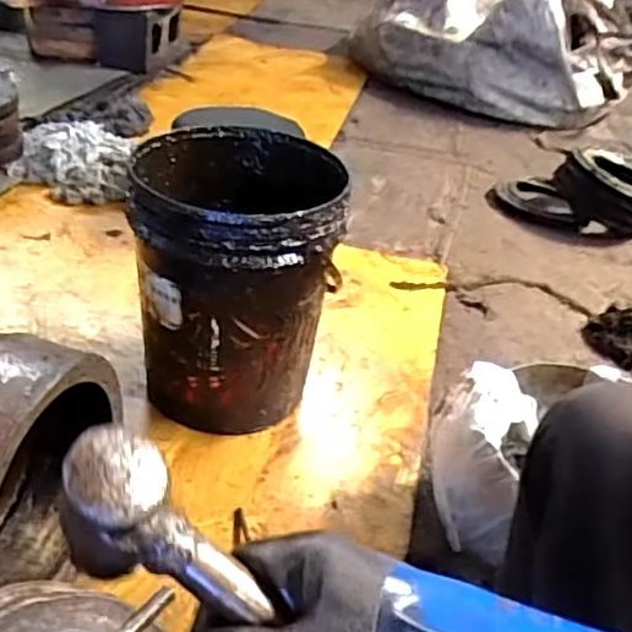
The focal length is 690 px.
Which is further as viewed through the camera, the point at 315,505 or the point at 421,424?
the point at 421,424

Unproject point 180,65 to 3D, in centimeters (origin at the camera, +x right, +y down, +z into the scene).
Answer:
(-51.2, -94.0, 259.7)

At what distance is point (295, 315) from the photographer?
94.2 centimetres

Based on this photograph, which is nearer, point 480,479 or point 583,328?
point 480,479

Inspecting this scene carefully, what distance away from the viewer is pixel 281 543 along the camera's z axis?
13.42 inches

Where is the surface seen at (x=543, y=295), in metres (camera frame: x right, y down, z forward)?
(0.474, -0.041, 1.500)

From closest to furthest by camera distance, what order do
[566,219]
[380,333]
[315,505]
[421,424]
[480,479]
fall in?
[480,479], [315,505], [421,424], [380,333], [566,219]

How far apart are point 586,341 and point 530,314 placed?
11.7 cm

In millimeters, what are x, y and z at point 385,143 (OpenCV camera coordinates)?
(201, -508, 2093)

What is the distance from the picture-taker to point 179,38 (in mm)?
2718

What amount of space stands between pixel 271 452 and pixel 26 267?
0.661 metres

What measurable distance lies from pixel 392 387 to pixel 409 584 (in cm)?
88.0

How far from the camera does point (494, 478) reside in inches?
32.60

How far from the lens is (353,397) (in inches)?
44.97

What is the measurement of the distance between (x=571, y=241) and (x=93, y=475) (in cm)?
162.3

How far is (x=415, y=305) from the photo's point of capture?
4.656 ft

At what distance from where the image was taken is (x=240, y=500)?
936 mm

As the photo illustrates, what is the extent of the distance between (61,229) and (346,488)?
862 millimetres

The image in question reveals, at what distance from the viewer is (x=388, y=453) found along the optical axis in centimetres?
105.4

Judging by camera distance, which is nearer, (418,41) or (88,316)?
(88,316)

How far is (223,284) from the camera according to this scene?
2.835 ft

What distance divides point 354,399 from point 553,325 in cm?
50.1

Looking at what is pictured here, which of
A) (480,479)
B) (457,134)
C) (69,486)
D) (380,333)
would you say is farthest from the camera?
(457,134)
